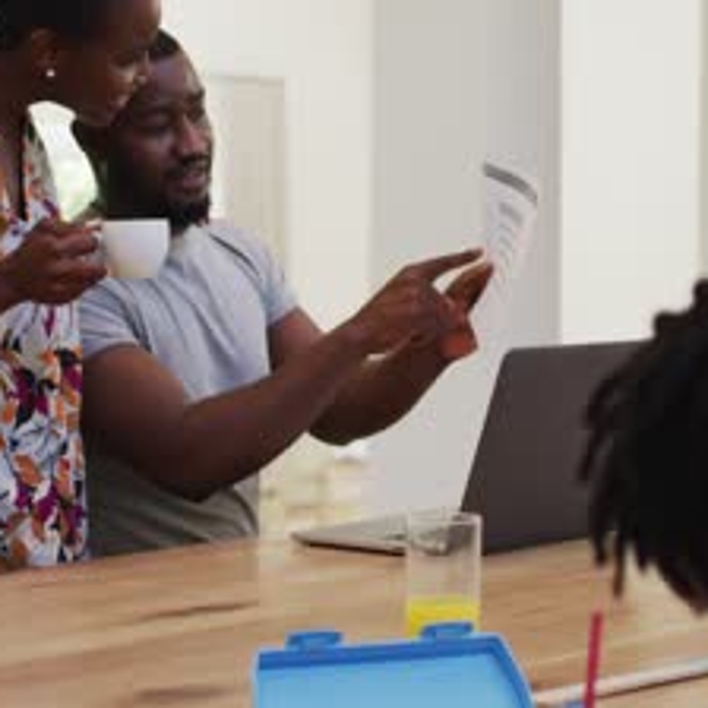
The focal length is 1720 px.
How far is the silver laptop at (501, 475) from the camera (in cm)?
188.0
